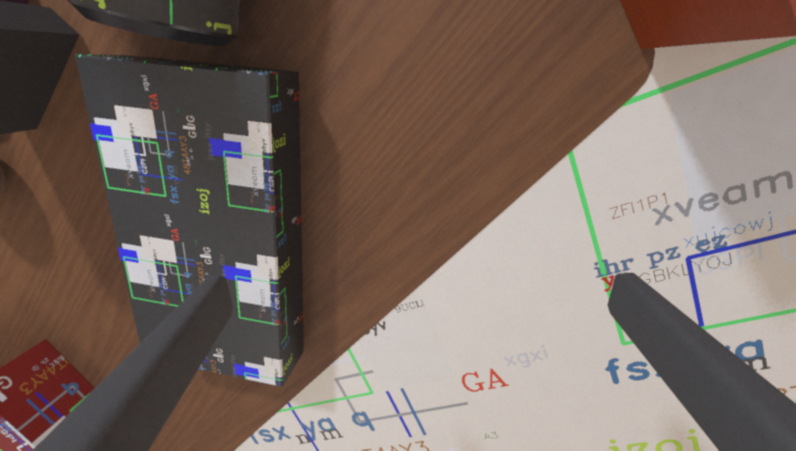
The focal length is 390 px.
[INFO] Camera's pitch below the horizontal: 65°
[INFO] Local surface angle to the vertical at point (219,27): 9°
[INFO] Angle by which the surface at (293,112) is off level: 90°
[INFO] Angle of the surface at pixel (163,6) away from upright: 49°
